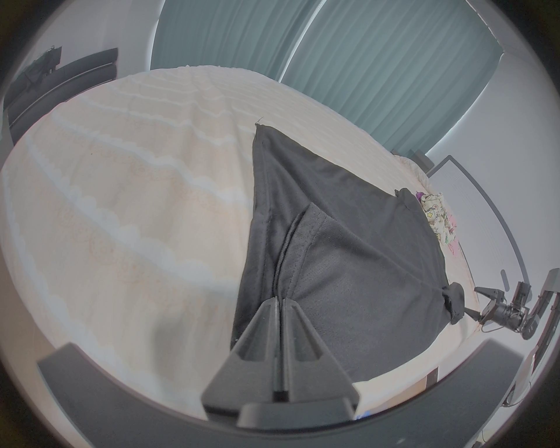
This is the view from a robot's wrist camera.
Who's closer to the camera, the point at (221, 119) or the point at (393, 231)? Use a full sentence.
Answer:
When the point at (221, 119) and the point at (393, 231) are compared by distance to the camera, the closer is the point at (221, 119).
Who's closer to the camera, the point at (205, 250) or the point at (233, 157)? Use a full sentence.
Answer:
When the point at (205, 250) and the point at (233, 157) are compared by distance to the camera, the closer is the point at (205, 250).
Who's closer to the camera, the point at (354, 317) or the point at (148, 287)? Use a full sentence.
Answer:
When the point at (354, 317) and the point at (148, 287) are compared by distance to the camera, the closer is the point at (148, 287).
